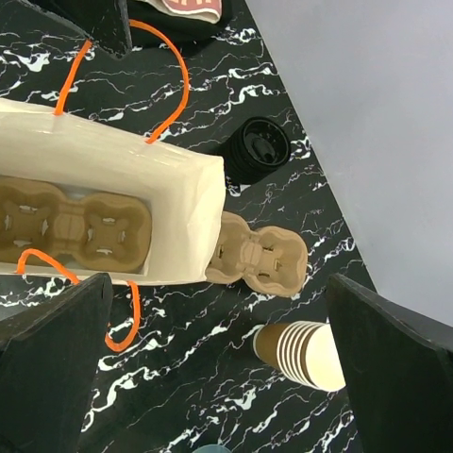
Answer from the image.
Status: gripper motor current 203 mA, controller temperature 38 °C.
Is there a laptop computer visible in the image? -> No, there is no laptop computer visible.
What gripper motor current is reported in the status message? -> The reported gripper motor current is 203 mA.
Left or right: which way must the jaws travel to line up with the brown pulp cup carrier located at 58,222? Answer in a sentence. -> For alignment with the brown pulp cup carrier located at 58,222, the direction of travel is left.
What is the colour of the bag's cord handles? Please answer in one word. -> Orange
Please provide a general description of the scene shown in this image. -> A paper bag with cord handles lies open on a dark, marble-patterned surface, with a moulded pulp cup carrier inside it and another beside it. A stack of paper cups and a stack of black lids are also on the surface. Dark gripper fingers are visible at the edges of the view.
